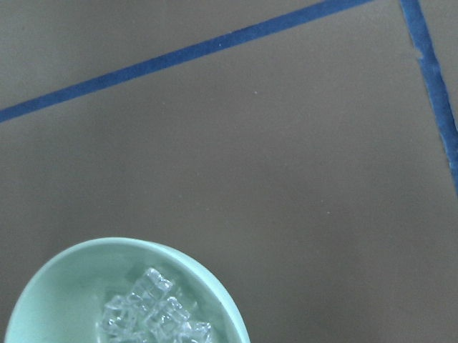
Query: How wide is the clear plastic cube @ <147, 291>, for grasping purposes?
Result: About 27 millimetres
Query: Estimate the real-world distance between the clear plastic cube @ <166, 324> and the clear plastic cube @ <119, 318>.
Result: About 32 millimetres
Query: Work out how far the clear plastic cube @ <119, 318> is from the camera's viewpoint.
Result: About 211 millimetres
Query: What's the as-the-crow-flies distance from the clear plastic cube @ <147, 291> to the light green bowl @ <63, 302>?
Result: About 49 millimetres
